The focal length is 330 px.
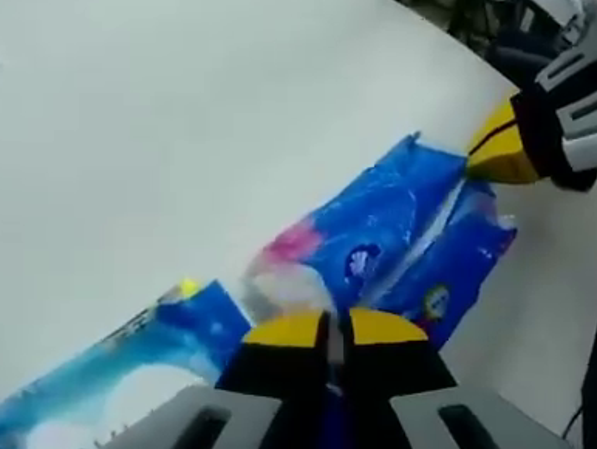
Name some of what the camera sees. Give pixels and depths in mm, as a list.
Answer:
- white table [124,59]: 217 mm
- soft blue plastic pack [395,229]: 132 mm

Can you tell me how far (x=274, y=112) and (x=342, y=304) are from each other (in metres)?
0.150

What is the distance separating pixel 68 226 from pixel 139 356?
97 millimetres

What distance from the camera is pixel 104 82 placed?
0.669ft

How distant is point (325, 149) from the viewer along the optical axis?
212 millimetres

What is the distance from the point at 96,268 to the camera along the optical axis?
15.4 cm

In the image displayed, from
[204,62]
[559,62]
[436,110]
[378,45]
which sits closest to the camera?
[559,62]

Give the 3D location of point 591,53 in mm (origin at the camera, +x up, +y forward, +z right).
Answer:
(82, 100, 153)

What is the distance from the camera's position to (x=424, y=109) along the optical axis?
0.817ft

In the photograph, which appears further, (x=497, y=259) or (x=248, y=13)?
(x=248, y=13)

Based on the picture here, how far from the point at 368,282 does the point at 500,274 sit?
132mm

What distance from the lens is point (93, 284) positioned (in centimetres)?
15.1

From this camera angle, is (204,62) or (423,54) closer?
(204,62)

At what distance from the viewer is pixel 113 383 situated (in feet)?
0.346

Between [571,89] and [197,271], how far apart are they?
0.720 ft

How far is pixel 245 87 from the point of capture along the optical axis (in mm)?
224

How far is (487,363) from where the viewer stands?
0.165m

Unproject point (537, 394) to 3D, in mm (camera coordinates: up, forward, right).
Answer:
(-127, 157, 154)
